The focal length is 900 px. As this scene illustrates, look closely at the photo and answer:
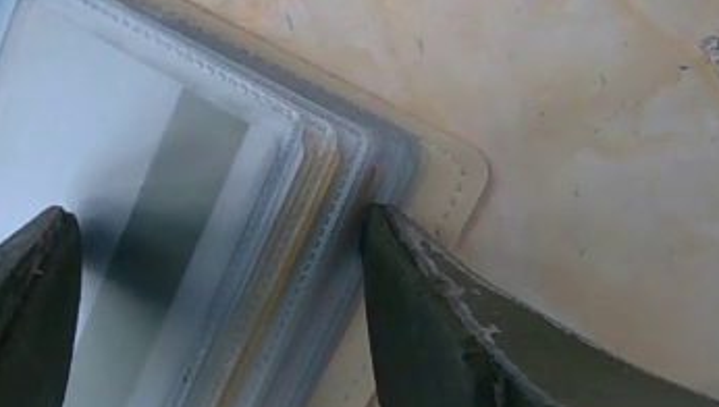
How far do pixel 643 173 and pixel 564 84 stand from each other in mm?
18

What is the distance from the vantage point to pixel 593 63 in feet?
0.475

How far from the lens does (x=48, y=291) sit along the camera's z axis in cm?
11.9

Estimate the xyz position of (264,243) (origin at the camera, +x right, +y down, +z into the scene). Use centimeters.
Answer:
(-1.5, 0.6, 13.8)

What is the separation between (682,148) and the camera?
5.73 inches

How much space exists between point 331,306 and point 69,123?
5.3 centimetres

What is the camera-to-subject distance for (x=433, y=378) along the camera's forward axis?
0.344 ft

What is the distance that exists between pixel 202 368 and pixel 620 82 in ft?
0.261

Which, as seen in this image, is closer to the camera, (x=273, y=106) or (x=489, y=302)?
(x=489, y=302)

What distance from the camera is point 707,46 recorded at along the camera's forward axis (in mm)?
141

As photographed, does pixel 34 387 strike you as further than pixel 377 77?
No

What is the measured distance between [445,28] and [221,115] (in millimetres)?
40

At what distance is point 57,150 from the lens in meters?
0.146

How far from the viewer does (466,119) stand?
5.93 inches

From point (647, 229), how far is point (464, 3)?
0.046 metres

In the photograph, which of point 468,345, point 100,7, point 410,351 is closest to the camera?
point 468,345

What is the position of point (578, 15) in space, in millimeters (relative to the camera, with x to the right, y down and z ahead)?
(34, -30, 144)

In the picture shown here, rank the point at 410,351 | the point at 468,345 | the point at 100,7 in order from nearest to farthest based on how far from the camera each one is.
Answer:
the point at 468,345 < the point at 410,351 < the point at 100,7

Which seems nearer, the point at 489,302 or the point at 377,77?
the point at 489,302

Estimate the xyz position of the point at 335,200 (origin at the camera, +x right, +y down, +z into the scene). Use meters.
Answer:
(-0.004, -0.001, 0.140)

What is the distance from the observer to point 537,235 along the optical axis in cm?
15.3

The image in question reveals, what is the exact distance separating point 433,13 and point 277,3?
0.087ft

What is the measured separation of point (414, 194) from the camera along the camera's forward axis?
0.510ft
